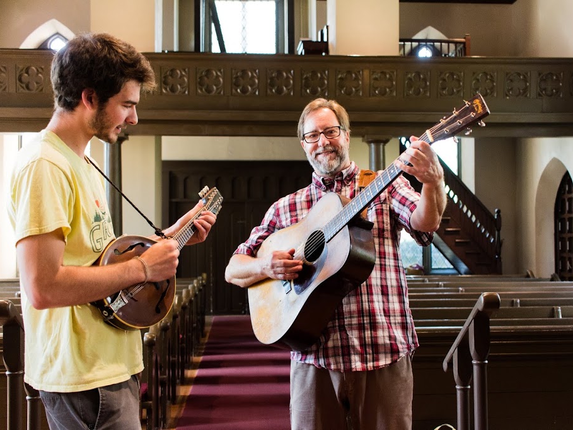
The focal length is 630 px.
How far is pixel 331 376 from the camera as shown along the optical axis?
209 centimetres

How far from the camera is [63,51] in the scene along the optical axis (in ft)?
5.10

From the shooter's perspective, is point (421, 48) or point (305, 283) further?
point (421, 48)

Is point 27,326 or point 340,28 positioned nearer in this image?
point 27,326

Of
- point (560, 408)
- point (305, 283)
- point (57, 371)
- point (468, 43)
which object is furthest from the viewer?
point (468, 43)

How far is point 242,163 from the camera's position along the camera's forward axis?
12857mm

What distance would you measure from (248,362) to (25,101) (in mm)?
5041

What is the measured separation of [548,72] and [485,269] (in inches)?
160

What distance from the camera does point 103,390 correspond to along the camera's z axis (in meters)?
1.50

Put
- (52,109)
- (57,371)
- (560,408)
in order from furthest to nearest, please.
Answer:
(52,109) → (560,408) → (57,371)

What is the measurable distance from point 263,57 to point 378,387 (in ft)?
25.9

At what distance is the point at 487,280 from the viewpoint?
30.5 ft

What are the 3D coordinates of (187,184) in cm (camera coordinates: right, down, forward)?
(-200, -62, 1276)

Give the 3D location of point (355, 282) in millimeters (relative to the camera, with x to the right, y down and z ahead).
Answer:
(222, 219, 2019)

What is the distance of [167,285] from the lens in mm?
1744

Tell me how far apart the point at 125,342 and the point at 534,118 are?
8.99 m

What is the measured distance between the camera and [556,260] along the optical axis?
1159cm

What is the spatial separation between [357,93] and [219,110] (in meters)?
2.06

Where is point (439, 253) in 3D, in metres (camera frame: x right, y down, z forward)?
(3.35, 0.85, 13.71)

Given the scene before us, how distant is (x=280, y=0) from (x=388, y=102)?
19.2ft

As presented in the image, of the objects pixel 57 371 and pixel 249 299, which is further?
pixel 249 299

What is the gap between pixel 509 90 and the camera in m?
9.46

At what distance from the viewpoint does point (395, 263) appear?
2.17 meters
